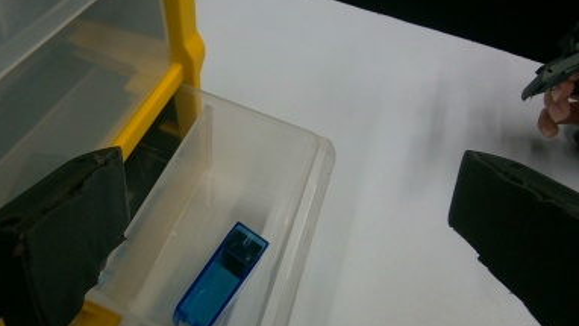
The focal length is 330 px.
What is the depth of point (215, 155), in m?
0.24
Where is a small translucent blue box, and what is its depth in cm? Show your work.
Location: (220, 278)
Edge pixels: (201, 270), (233, 293)
Span in the image = √((233 − 201)² + (293 − 270)²) = 39 px
Physical span ≈ 2.0 cm
Distance from the camera = focal length × physical span ÷ span in the image = 330 × 2.0 ÷ 39 = 16.9 cm
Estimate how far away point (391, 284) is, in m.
0.24
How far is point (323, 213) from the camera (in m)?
0.27
